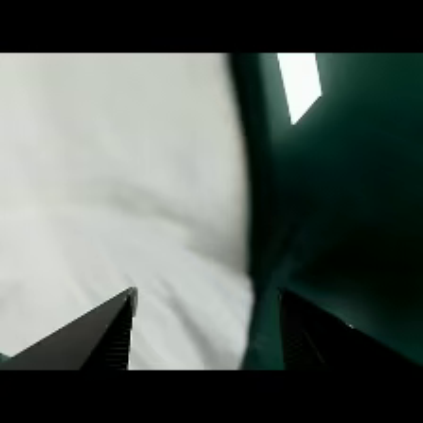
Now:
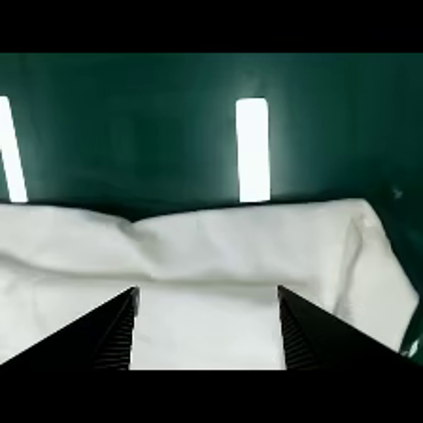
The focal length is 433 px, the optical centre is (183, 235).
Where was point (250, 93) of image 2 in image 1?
out of view
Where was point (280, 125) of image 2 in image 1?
out of view
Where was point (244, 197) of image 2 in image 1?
out of view
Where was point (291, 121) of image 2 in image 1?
out of view
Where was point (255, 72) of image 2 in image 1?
out of view
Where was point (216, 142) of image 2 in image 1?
out of view
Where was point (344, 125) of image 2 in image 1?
out of view
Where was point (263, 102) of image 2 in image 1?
out of view
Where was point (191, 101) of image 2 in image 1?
out of view
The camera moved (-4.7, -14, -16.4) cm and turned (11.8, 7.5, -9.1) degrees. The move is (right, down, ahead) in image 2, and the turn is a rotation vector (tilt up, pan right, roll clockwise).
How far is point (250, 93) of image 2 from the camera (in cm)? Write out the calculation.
Match in image 1: out of view, so can't triangulate
Depth: about 25.3 cm
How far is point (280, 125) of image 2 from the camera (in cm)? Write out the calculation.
Match in image 1: out of view, so can't triangulate
Depth: about 25.1 cm
